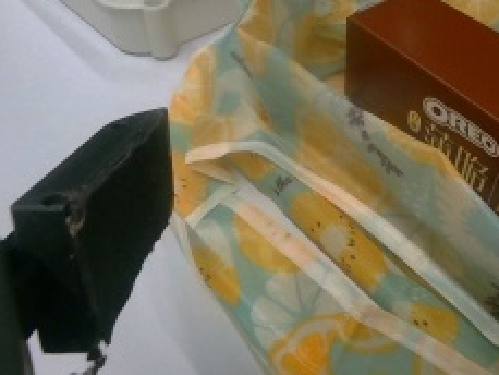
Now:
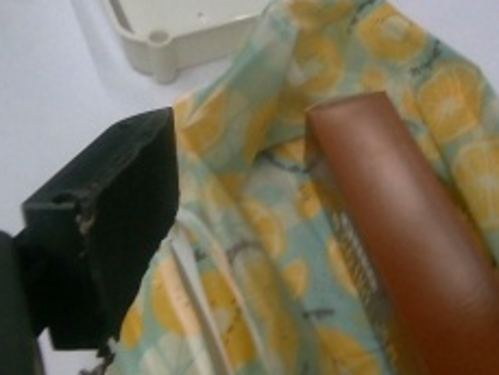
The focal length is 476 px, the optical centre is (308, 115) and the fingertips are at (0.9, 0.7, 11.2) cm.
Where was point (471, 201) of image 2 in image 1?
out of view
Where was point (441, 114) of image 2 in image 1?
[475, 5]
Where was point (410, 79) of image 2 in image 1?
out of view
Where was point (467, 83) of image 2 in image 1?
out of view
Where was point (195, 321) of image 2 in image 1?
[303, 250]
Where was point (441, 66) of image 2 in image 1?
out of view
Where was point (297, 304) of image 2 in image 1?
[406, 202]
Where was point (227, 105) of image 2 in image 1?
[273, 10]
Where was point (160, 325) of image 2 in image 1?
[261, 270]
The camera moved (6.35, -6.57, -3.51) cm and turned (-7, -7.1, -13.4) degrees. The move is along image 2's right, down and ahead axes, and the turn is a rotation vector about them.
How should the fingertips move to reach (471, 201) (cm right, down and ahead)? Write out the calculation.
Match in image 1: out of view, so can't triangulate
Depth by eye ≈ 24.7 cm
Right of the camera = (x − centre x) × depth / focal length = (471 − 308) × 24.7 / 476 = 8.5 cm
Down from the camera = (y − centre y) × depth / focal length = (201 − 115) × 24.7 / 476 = 4.5 cm
From the fingertips = (right, down, depth) − fingertips = (8.5, 4.5, 24.7) − (0.9, 0.7, 11.2) = (7.6, 3.8, 13.5) cm
Is that point where the fingertips would close? no
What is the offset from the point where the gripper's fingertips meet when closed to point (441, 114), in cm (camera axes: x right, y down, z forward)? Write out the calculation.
Match in image 1: (475, 5)
Lens distortion: small
Corrected for the turn = (475, 5) rotated by (7, 7.1, 13.4) degrees = (582, -13)
Parallax in x = 582 − 441 = 141 px
Pixels from centre = 582 − 308 = 274 px
Depth = (focal length × move right − pixels from centre × move ahead) / parallax = (476 × 6.35 − 274 × (-3.51)) / 141 = (3022.6 − (-961.74)) / 141 = 3984.34 / 141 = 28.3 cm
Right of the camera = (x − centre x) × depth / focal length = (441 − 308) × 28.3 / 476 = 7.9 cm
Down from the camera = (y − centre y) × depth / focal length = (114 − 115) × 28.3 / 476 = -0.1 cm
From the fingertips = (right, down, depth) − fingertips = (7.9, -0.1, 28.3) − (0.9, 0.7, 11.2) = (7.0, -0.8, 17.1) cm
Is that point where the fingertips would close? no
